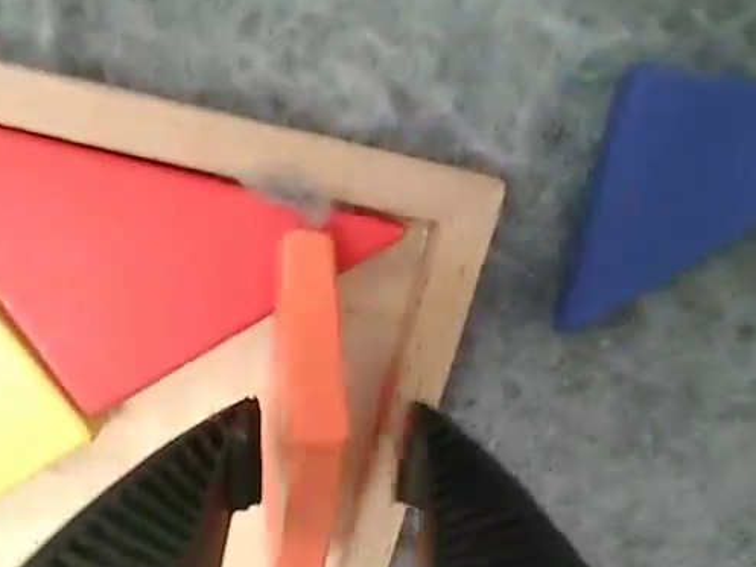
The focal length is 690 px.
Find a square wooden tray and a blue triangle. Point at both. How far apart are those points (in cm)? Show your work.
Square wooden tray: at (408, 297), depth: about 13.2 cm
Blue triangle: at (692, 172), depth: about 12.0 cm
Difference in the image plane: about 5.2 cm
Depth difference = 13.2 - 12.0 = 1.2 cm
Total distance = sqrt(difference in the image plane^2 + depth difference^2) = sqrt(5.2^2 + 1.2^2) = 5.3 cm
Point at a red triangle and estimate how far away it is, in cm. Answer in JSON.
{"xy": [128, 263], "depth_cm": 12.8}
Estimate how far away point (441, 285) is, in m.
0.13
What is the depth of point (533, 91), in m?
0.12
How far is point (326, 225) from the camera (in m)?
0.12
